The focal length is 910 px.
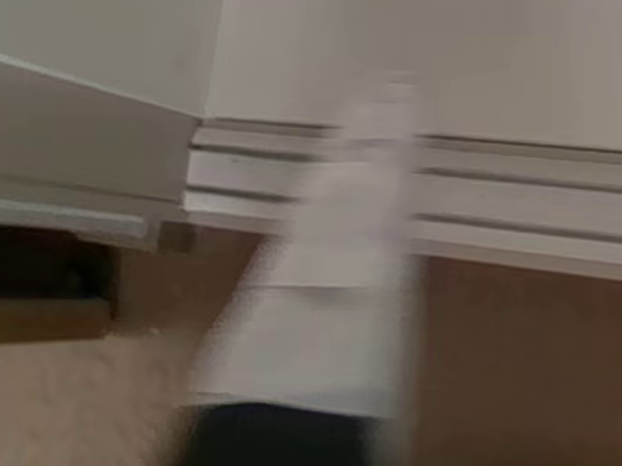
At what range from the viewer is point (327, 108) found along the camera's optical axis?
2.852 feet

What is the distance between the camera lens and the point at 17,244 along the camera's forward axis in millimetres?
1044

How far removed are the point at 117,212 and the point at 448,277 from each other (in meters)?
0.323

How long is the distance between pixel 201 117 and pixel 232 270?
0.173m

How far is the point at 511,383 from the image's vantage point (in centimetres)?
84.3

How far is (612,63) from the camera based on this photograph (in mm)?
724

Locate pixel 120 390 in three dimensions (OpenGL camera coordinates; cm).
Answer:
(-20.9, -17.6, -109.1)

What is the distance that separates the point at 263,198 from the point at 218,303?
0.557 ft

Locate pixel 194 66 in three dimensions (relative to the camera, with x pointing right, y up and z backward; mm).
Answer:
(-115, 171, -948)

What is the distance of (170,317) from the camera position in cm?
106.1

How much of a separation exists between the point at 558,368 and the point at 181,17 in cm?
50.2

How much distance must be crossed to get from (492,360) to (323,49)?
1.108ft

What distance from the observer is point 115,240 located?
1.075m

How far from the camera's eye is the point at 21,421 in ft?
3.818

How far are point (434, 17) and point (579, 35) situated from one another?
0.139 meters

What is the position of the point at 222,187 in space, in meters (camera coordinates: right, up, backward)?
(-0.084, 0.047, -0.935)

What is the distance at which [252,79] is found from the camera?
36.13 inches

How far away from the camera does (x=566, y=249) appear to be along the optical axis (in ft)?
2.430
